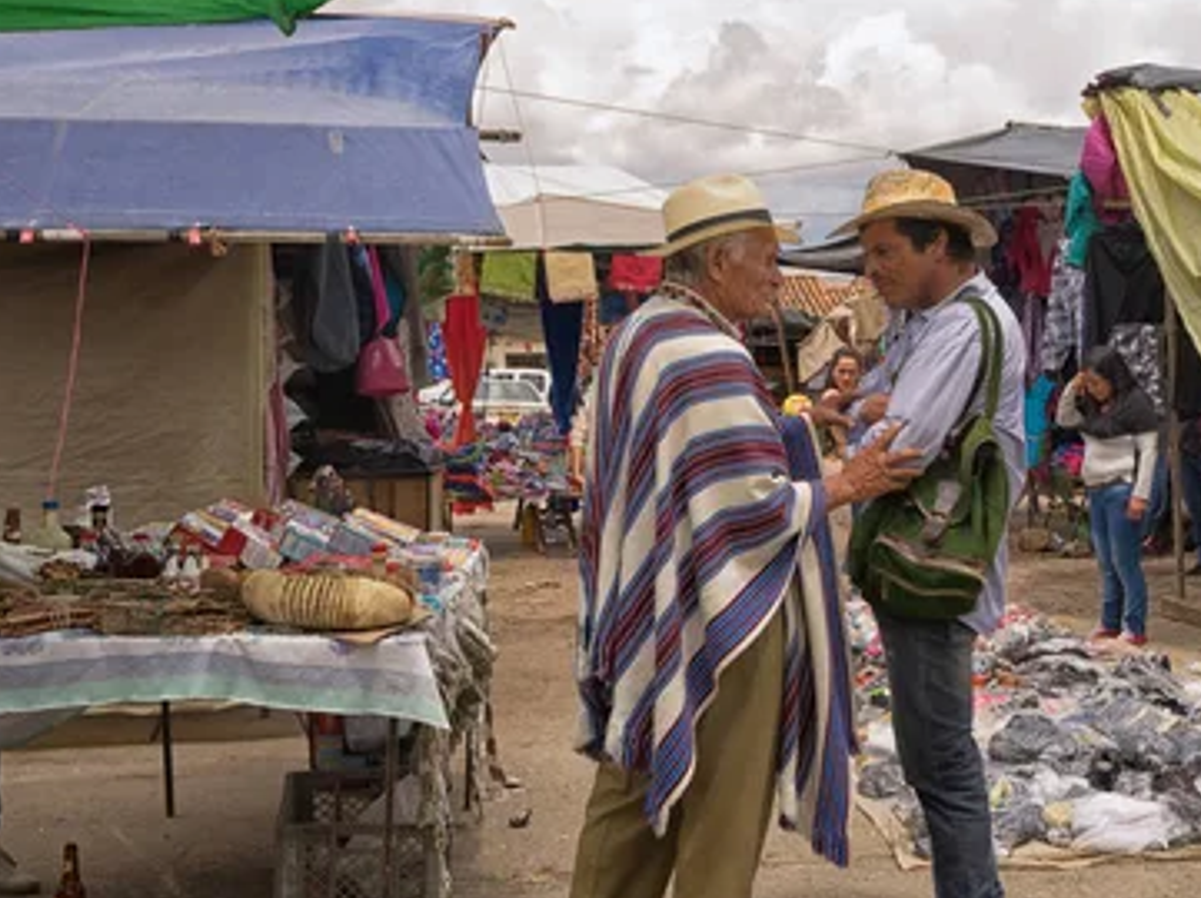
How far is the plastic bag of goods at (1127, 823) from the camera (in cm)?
564.5
